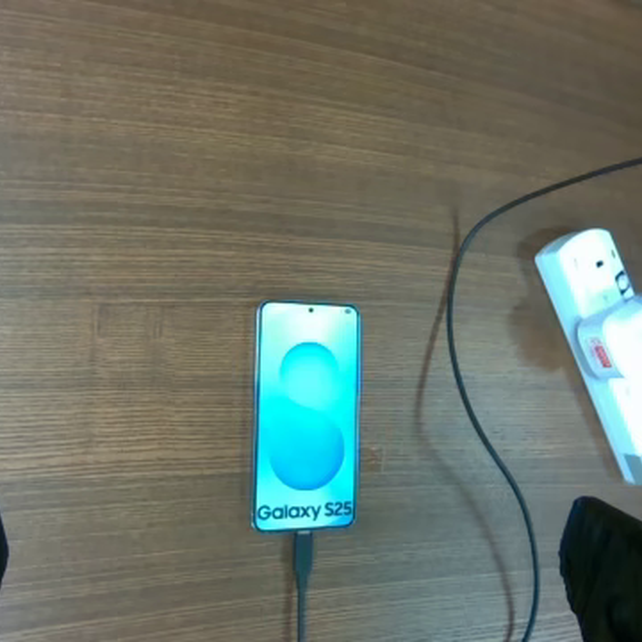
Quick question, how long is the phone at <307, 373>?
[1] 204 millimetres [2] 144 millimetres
2
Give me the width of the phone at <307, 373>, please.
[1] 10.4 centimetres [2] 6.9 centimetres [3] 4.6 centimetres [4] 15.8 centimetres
2
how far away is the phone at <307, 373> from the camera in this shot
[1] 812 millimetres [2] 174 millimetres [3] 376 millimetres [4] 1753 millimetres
3
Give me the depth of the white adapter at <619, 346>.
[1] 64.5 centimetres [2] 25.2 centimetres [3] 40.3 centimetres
3
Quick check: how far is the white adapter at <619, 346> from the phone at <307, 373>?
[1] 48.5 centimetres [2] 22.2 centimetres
2
